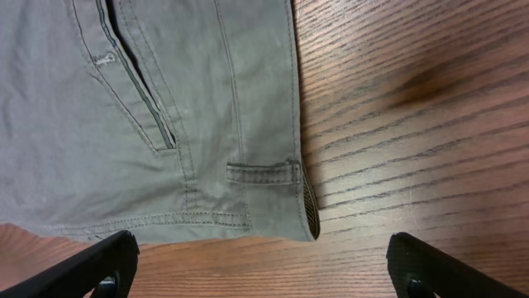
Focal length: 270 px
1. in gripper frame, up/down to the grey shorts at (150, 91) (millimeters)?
up by 30
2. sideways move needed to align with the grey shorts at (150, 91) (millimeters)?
left by 77
